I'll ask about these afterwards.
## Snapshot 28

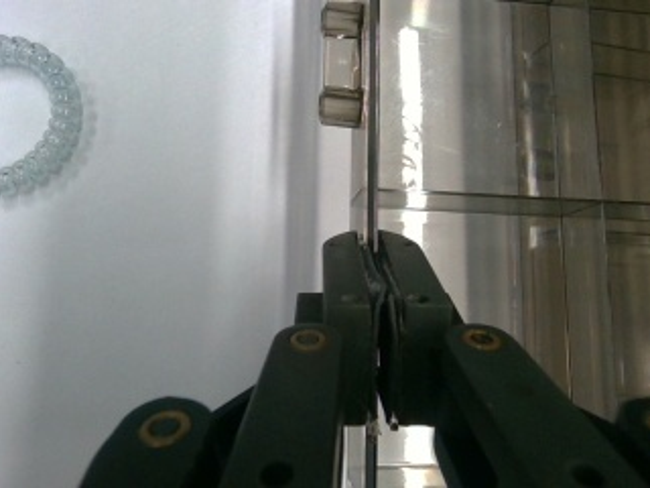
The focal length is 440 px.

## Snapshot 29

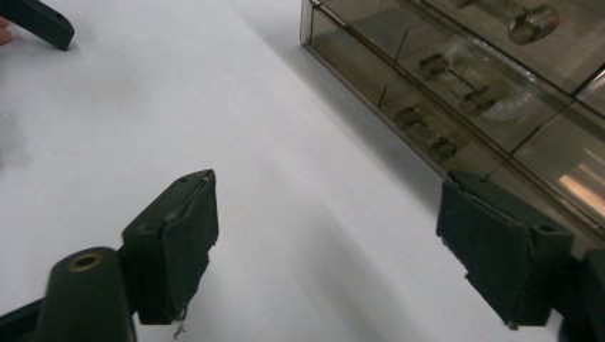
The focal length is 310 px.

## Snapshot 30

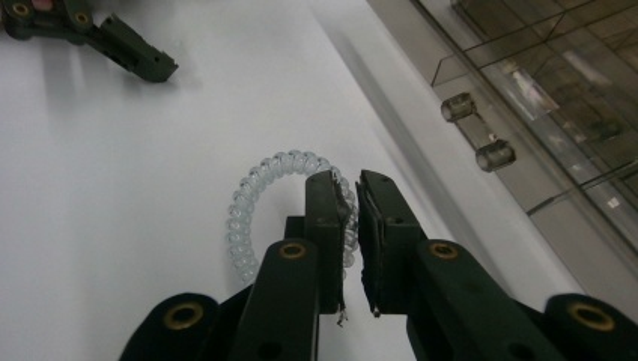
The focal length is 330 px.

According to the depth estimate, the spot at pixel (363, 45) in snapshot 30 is 8.4 inches from the camera.
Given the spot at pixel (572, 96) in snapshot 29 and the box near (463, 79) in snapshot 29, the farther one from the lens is the box near (463, 79) in snapshot 29.
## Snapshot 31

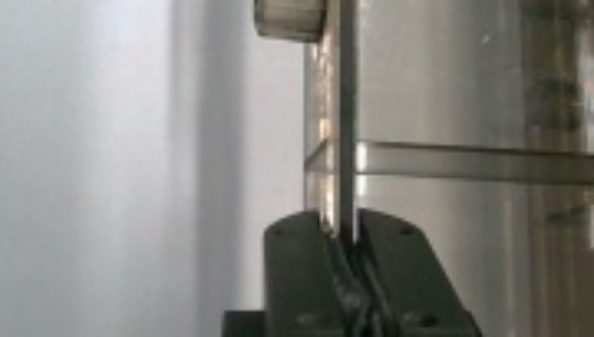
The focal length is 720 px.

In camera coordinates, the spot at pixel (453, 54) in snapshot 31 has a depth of 7.2 inches.
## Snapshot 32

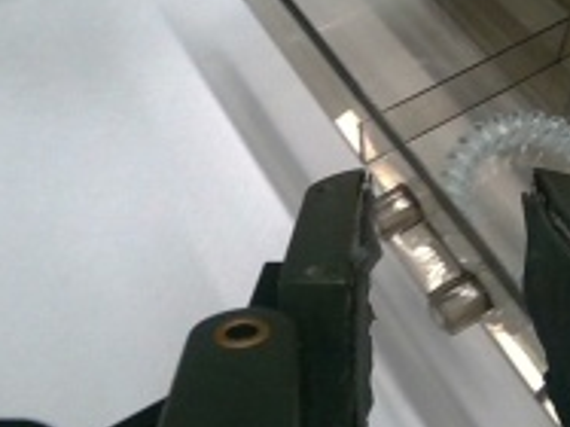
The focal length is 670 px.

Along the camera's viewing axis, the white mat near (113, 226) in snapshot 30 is 6.3 inches out.
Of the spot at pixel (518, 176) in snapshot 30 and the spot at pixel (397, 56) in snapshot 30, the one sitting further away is the spot at pixel (397, 56) in snapshot 30.
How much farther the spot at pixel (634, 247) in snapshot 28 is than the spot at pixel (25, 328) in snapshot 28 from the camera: 1.6 inches.
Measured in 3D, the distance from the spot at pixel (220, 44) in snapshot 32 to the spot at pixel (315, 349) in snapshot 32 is 7.2 inches.
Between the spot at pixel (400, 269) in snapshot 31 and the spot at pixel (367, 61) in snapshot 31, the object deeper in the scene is the spot at pixel (367, 61) in snapshot 31.
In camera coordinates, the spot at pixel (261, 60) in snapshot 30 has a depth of 8.2 inches.
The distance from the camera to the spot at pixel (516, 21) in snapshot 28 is 7.1 inches.
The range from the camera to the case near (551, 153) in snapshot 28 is 7.0 inches.
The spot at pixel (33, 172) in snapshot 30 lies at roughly 6.8 inches from the camera.
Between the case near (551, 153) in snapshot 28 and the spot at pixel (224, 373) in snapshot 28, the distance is 6.0 inches.
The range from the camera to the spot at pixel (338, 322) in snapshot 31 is 3.0 inches.
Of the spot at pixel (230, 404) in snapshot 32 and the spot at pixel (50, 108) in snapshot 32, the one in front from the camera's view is the spot at pixel (230, 404) in snapshot 32.
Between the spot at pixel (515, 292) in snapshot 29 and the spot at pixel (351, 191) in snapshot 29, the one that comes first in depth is the spot at pixel (515, 292) in snapshot 29.
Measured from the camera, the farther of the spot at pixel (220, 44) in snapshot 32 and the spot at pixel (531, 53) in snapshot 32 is the spot at pixel (220, 44) in snapshot 32.
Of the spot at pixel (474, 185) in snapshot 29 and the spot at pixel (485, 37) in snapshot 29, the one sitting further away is the spot at pixel (485, 37) in snapshot 29.
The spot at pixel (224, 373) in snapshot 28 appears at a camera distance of 5.8 inches.
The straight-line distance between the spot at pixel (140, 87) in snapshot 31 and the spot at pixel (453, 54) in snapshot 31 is 3.0 inches.
